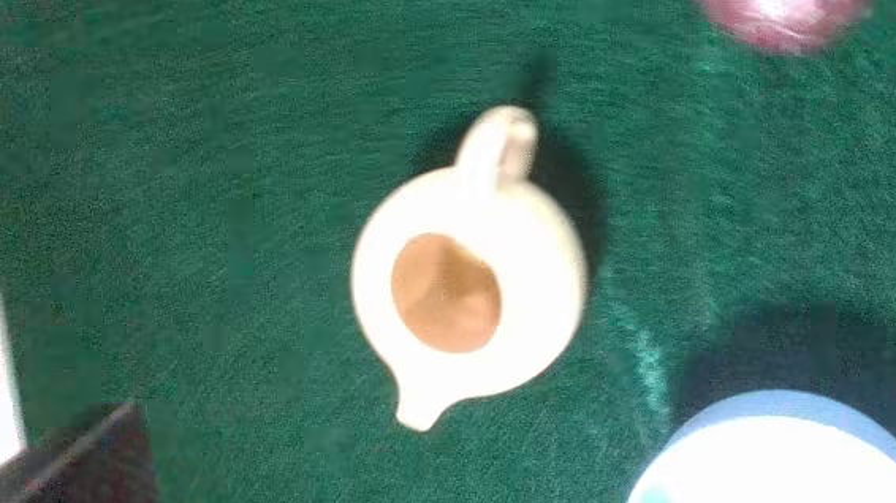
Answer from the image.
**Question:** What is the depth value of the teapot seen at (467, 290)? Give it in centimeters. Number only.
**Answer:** 36.2

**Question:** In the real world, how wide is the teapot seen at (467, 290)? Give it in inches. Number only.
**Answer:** 3.6

